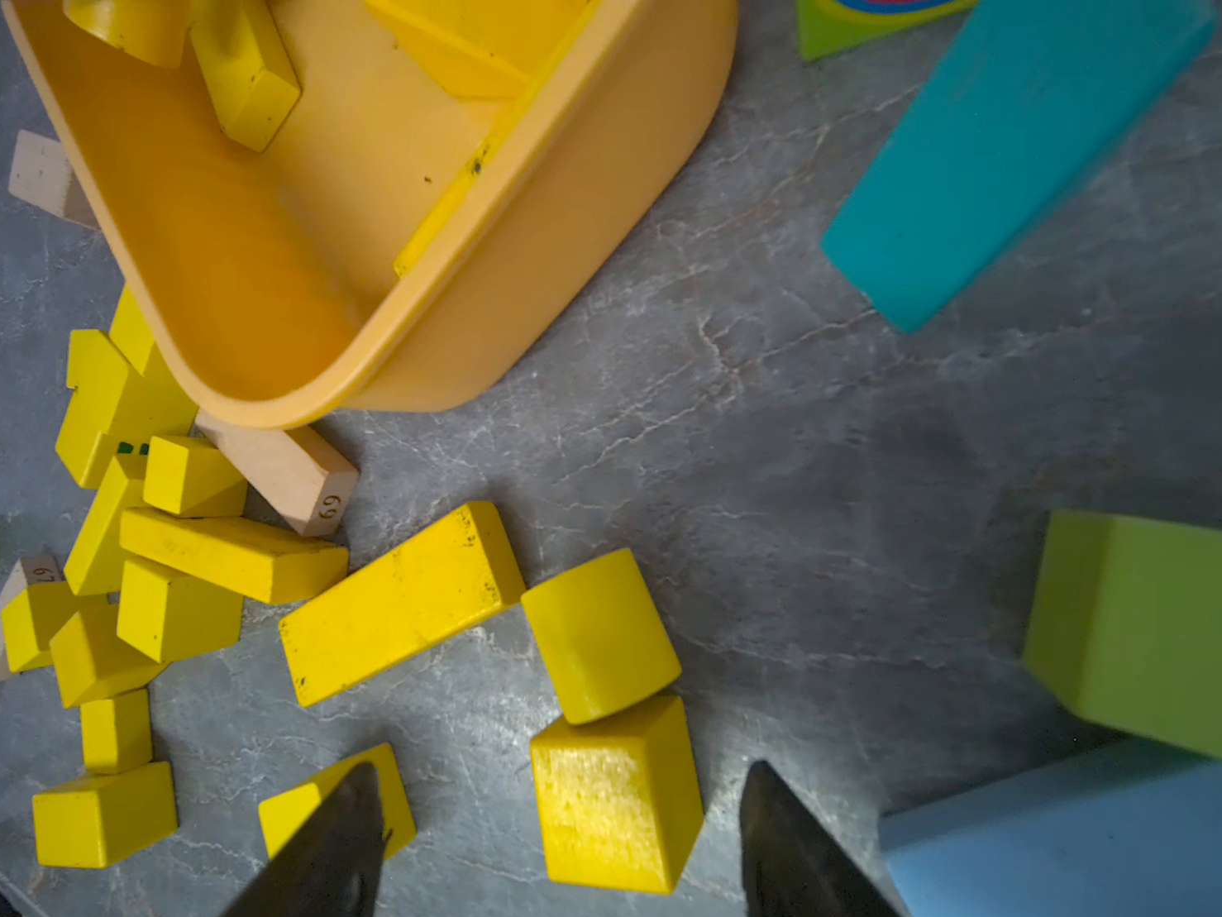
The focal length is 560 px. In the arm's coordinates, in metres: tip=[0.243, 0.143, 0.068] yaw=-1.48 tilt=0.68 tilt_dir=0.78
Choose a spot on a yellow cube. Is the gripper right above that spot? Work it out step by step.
Yellow cube: pixel (615, 795)
Going straight down, the gripper lands at: (616, 742)
Offset right in the picture ≈ 0.000 m
Offset up in the picture ≈ -0.011 m
Picture right, in the arm's axes = (cos(yaw), sin(yaw)) = (cos(-1.48), sin(-1.48)) = (0.091, -0.996)
Picture up, in the arm's axes = (-sin(yaw), cos(yaw)) = (0.996, 0.091)
Move = offset right · picture right + offset up · picture up = 0.000 · (0.091, -0.996) + (-0.011) · (0.996, 0.091) = (-0.011, -0.001) m
Target = tip + move = (0.243, 0.143) + (-0.011, -0.001) = (0.232, 0.142) m
Length of the move = √((-0.011)² + (-0.001)²) = 0.011 m
Lined up (within 0.02 m)? 0.011 < 0.02, so yes
